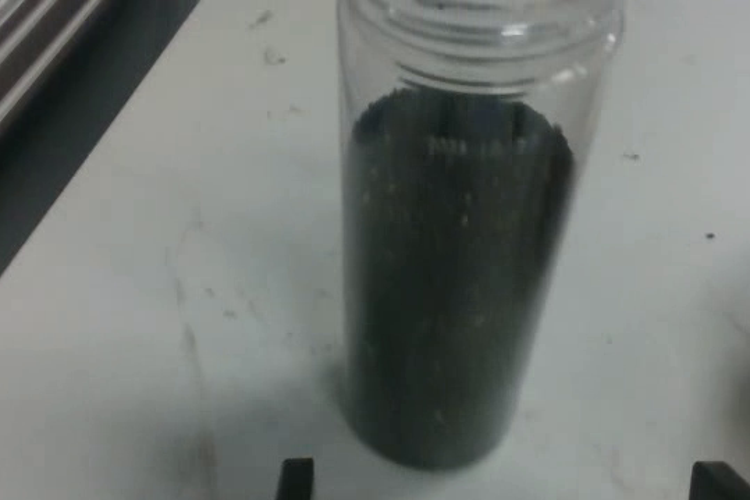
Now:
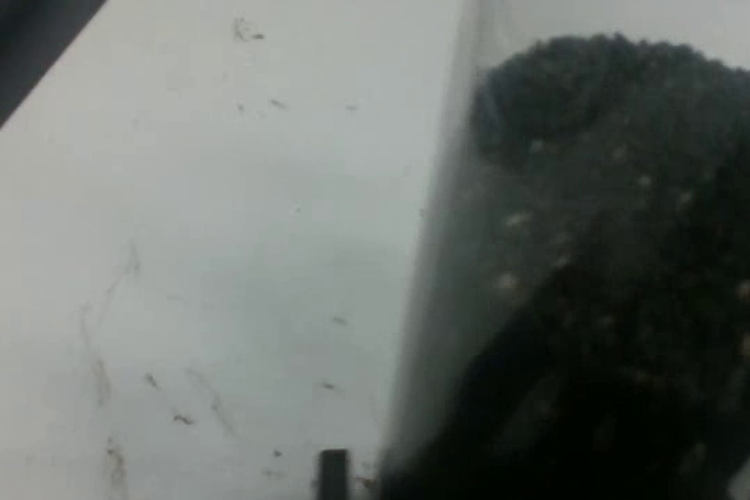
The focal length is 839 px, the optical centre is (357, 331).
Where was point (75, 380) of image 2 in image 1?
[163, 292]
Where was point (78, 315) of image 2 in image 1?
[163, 253]
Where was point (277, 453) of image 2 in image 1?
[289, 333]
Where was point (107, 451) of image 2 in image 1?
[186, 332]
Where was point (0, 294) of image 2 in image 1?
[113, 241]
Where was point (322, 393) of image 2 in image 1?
[318, 298]
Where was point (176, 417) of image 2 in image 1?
[225, 312]
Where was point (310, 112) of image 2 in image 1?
[317, 114]
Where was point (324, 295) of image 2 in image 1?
[322, 238]
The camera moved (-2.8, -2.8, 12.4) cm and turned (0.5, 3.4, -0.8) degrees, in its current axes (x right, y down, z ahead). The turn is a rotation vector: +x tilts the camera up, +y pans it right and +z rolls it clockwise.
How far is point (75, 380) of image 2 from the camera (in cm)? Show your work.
Same point in image 1: (163, 292)
Lens distortion: small
Without the rotation = (163, 292) rotated by (-0.5, -3.4, 0.8) degrees = (110, 296)
Parallax in y = 296 - 380 = -84 px
Pixels from centre = 296 - 331 = -35 px
Depth = (focal length * move down - pixels from centre * move ahead) / parallax = (839 * (-2.8) - (-35) * 12.4) / (-84) = (-2349.2 - (-434)) / (-84) = -1915.2 / (-84) = 22.8 cm
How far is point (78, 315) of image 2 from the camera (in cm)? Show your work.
Same point in image 1: (163, 253)
Lens distortion: small
Without the rotation = (163, 253) rotated by (-0.5, -3.4, 0.8) degrees = (111, 256)
Parallax in y = 256 - 315 = -59 px
Pixels from centre = 256 - 331 = -75 px
Depth = (focal length * move down - pixels from centre * move ahead) / parallax = (839 * (-2.8) - (-75) * 12.4) / (-59) = (-2349.2 - (-930)) / (-59) = -1419.2 / (-59) = 24.1 cm
